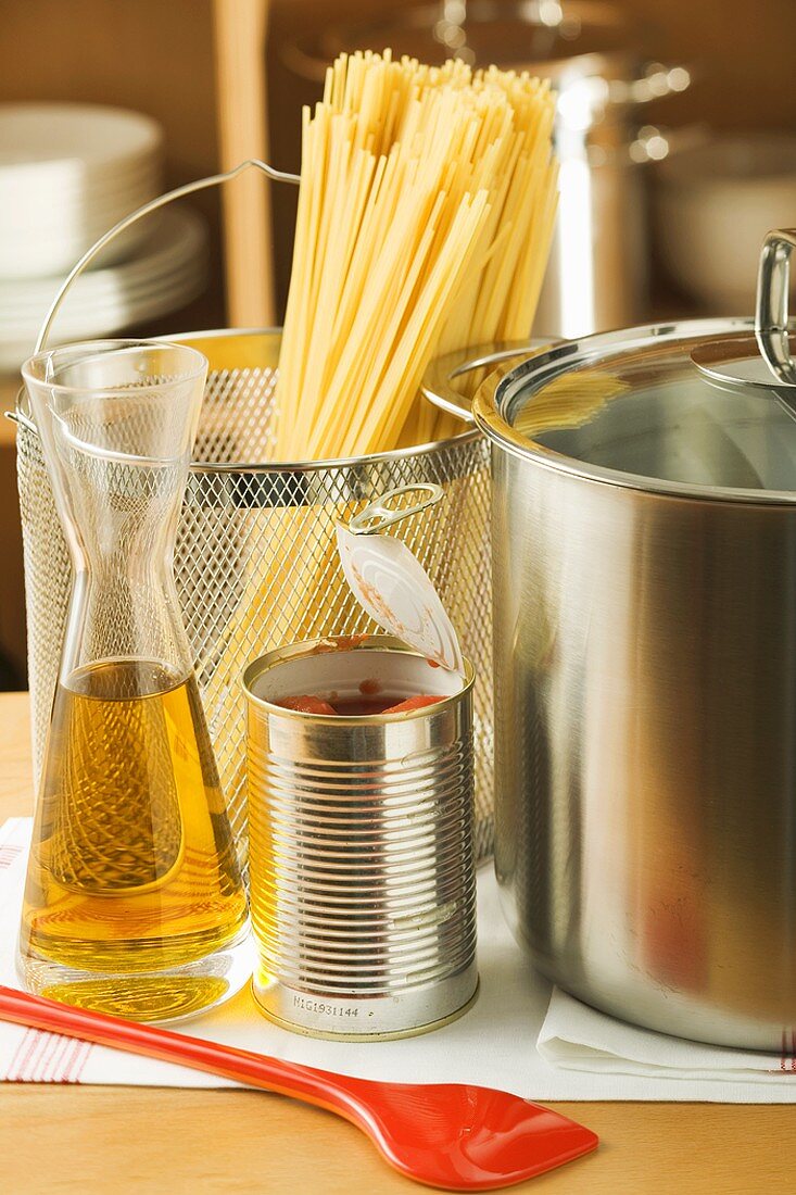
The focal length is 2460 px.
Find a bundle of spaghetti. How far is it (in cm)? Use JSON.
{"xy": [383, 310], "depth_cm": 88.3}
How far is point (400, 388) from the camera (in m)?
0.88
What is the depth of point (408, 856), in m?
0.79
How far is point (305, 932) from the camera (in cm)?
79.2
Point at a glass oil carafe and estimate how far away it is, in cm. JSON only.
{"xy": [129, 708], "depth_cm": 79.9}
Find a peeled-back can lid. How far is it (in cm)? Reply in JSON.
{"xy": [400, 595], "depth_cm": 78.5}
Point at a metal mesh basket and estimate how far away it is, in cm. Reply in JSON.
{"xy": [275, 554], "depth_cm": 86.6}
